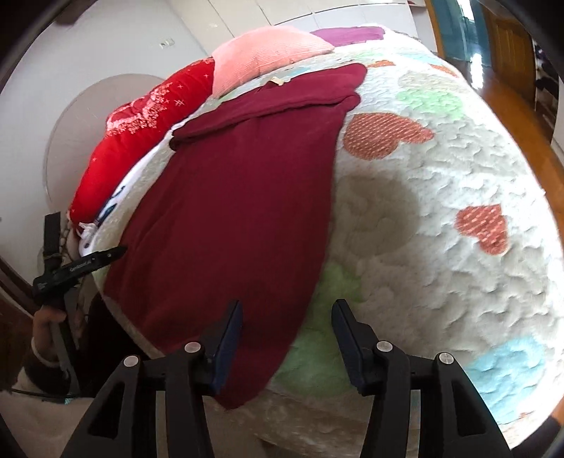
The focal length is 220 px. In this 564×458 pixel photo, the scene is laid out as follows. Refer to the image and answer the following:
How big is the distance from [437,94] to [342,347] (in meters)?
0.303

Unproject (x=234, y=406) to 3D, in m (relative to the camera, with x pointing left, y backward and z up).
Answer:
(0.030, -0.109, -0.100)

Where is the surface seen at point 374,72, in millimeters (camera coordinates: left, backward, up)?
(-157, -257, 303)

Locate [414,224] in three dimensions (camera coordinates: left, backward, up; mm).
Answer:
(-83, -119, 15)

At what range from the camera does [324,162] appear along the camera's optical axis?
0.586 ft

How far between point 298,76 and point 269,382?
48.5 centimetres

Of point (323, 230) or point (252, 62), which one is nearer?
point (323, 230)

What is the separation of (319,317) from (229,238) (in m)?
0.101

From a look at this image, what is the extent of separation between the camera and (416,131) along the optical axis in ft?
0.508

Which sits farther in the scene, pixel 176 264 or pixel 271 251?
pixel 176 264

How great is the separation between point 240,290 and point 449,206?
155mm

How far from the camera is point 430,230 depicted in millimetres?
112

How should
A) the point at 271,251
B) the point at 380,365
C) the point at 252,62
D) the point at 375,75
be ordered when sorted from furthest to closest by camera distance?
the point at 252,62, the point at 375,75, the point at 271,251, the point at 380,365

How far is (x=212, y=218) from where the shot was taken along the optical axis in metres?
0.204

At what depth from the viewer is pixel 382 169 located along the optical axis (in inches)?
5.92

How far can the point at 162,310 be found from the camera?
16.6 cm

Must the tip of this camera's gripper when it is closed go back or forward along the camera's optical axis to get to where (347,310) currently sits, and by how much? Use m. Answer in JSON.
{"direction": "back", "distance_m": 0.030}

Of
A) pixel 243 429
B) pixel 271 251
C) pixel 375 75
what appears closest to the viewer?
pixel 243 429

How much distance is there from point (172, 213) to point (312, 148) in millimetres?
185

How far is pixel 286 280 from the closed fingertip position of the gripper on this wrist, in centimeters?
1.8

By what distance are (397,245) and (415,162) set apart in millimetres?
78

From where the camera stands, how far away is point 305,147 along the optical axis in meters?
0.197

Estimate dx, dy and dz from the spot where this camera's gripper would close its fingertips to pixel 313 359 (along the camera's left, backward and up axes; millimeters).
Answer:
(-16, 21, -24)

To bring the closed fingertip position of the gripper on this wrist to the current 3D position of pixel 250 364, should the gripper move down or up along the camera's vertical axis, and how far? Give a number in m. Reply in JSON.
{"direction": "down", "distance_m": 0.035}

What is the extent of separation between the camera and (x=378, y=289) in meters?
0.111

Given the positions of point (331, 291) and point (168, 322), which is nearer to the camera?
point (331, 291)

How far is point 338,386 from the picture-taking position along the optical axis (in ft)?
0.311
